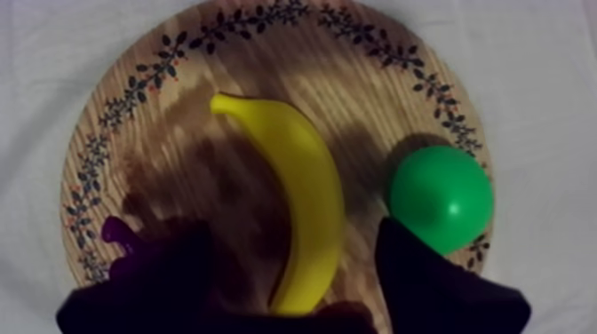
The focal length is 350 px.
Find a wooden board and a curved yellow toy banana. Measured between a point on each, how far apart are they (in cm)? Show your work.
Wooden board: at (166, 170), depth ~ 19.9 cm
Curved yellow toy banana: at (287, 139), depth ~ 18.4 cm
Difference in the image plane ~ 7.7 cm
Depth difference = 19.9 - 18.4 = 1.5 cm
Total distance = sqrt(difference in the image plane**2 + depth difference**2) = sqrt(7.7**2 + 1.5**2) = 7.8 cm
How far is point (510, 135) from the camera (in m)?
0.242
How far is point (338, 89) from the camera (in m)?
0.211
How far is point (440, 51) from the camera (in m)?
0.224
